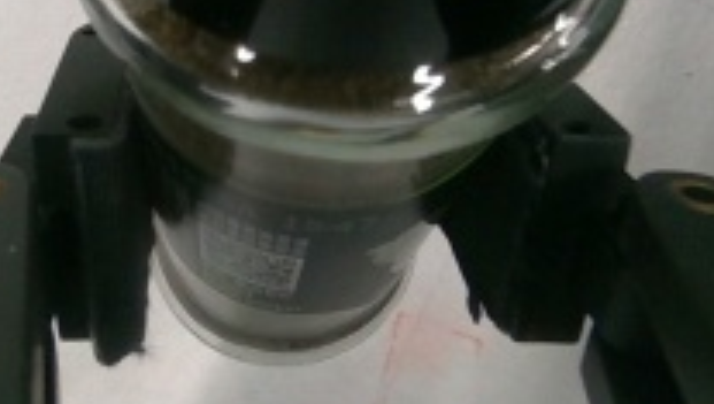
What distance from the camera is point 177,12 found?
0.07 metres

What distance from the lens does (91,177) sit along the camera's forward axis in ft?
0.26

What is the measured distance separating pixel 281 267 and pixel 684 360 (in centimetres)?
4.8

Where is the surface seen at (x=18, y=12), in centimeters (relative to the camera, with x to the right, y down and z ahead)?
(-10.1, -5.7, 20.9)

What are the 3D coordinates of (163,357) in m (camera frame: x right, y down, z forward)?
(-0.049, 0.039, 0.186)

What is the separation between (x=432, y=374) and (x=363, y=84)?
147mm

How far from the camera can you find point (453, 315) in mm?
209

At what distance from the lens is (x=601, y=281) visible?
9.2 centimetres

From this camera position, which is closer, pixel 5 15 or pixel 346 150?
pixel 346 150

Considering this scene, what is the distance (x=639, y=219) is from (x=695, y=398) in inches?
0.81

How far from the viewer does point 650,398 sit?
79mm

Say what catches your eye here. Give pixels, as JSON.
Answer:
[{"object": "glass spice jar", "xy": [322, 56]}]

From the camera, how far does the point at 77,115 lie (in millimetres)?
84

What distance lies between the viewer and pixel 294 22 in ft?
0.20

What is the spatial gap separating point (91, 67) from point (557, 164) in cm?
5.9

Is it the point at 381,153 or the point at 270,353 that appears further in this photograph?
the point at 270,353

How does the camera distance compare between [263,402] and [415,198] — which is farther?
[263,402]

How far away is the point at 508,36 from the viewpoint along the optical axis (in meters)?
0.07
